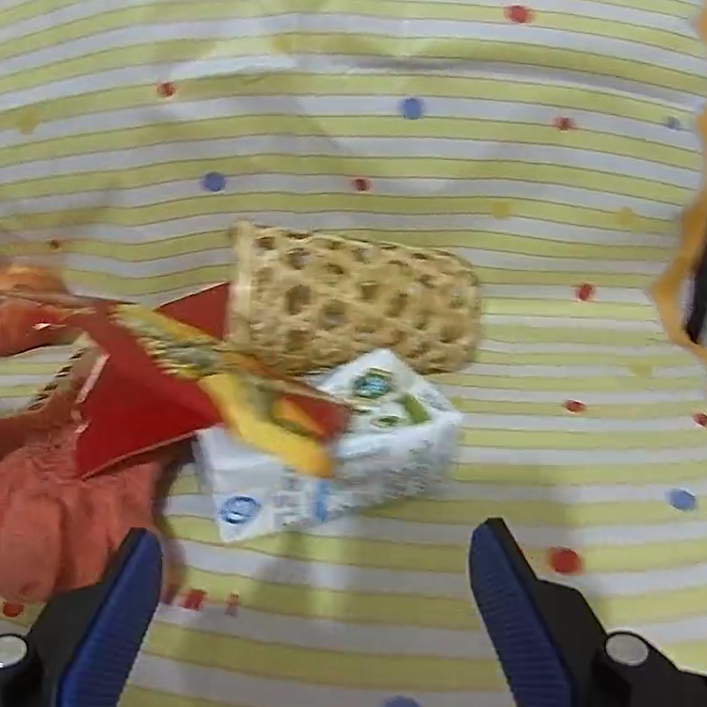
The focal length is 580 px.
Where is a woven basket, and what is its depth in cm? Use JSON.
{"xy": [312, 300], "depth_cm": 27.4}
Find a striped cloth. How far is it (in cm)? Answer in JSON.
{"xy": [479, 58], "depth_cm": 30.4}
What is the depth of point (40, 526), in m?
0.20
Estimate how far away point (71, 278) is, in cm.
41.2
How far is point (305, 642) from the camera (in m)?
0.20
